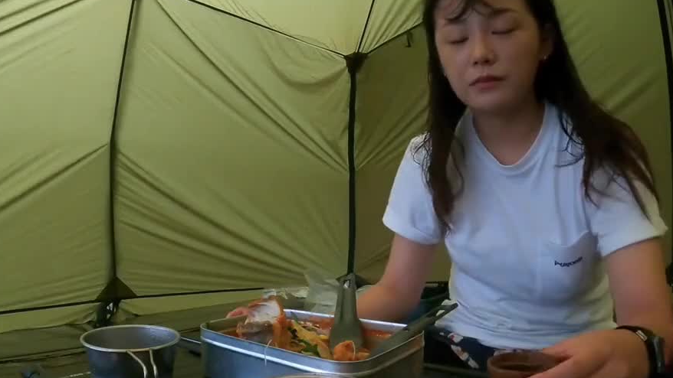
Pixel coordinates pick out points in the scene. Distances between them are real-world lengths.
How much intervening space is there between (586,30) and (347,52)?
0.94 metres

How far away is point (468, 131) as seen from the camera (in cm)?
115

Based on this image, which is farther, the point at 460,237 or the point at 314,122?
the point at 314,122

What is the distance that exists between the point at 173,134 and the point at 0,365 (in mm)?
992

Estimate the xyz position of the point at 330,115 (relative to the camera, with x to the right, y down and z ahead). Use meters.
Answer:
(-0.03, -0.32, 2.97)

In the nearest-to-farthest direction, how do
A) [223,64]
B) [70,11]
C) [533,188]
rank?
[533,188] < [70,11] < [223,64]

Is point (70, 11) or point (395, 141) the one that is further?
point (395, 141)

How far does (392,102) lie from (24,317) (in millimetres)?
1682

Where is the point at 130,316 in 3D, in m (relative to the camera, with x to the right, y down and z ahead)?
(-0.76, 0.47, 2.52)

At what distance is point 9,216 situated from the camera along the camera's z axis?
7.34 ft

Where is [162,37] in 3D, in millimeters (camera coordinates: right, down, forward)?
(-618, -542, 2415)

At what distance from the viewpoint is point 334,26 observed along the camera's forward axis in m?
2.76

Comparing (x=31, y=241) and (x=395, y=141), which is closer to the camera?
(x=31, y=241)

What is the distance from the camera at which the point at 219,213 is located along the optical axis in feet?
8.89

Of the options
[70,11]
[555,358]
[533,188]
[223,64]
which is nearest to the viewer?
[555,358]

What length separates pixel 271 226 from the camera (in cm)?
284

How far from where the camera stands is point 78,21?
7.29ft

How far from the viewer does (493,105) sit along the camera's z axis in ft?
3.32

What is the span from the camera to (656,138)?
267 cm

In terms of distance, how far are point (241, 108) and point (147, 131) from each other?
396 millimetres

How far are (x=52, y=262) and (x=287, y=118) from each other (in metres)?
1.07

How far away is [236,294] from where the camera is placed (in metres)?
2.79

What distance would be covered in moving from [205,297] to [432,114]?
1.78 meters
